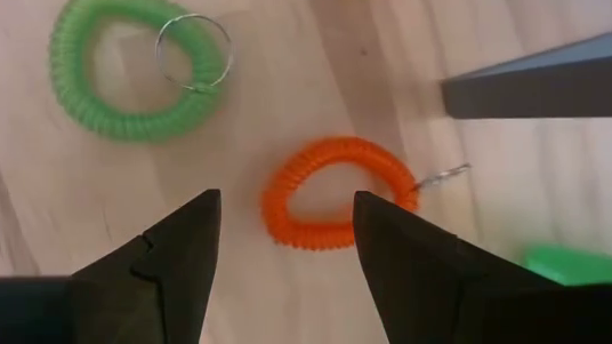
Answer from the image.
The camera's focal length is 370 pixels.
Input: the orange coil wristband at pixel (336, 194) less than 59 millimeters from the end effector fingertips
(Y/N)
Output: Y.
Input: If I want the fingers aimed exactly at the green coil wristband at pixel (134, 77), how do I shift them without going forward, in mm?
Output: 52 millimeters left, 32 millimeters up.
Input: What is the projected distance from the fingertips to the green coil wristband at pixel (134, 77) along the approach direction, in mm?
Output: 28 millimeters.
